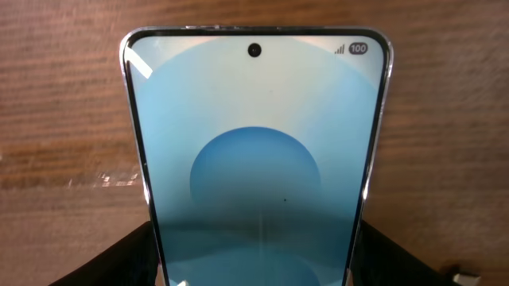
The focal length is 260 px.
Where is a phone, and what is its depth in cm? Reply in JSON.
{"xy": [257, 98], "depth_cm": 7.0}
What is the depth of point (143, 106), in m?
0.073
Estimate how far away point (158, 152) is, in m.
0.078
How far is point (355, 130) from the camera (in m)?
0.074
